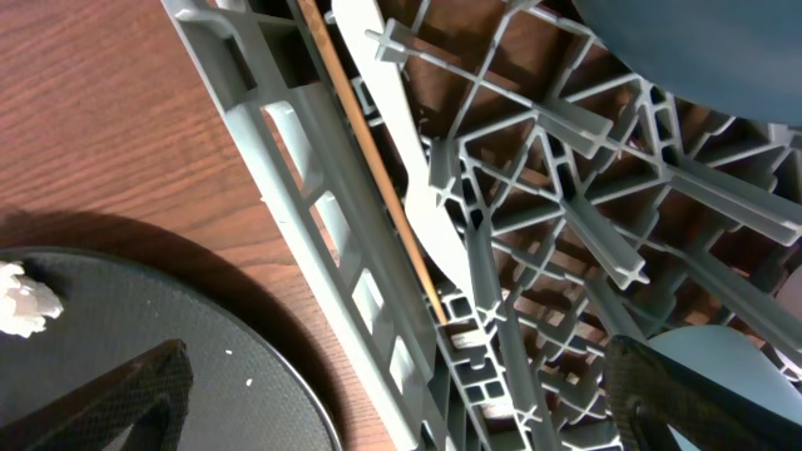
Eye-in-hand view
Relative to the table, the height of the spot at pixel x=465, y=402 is 0.021 meters.
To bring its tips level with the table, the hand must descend 0.155 meters.
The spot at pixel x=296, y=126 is 0.065 meters above the table.
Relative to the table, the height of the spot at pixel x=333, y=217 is 0.065 meters.
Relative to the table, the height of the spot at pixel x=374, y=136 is 0.015 meters.
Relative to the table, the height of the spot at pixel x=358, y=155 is 0.022 meters.
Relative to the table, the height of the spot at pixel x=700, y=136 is 0.017 meters.
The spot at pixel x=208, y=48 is 0.092 meters above the table.
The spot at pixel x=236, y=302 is 0.000 meters above the table.
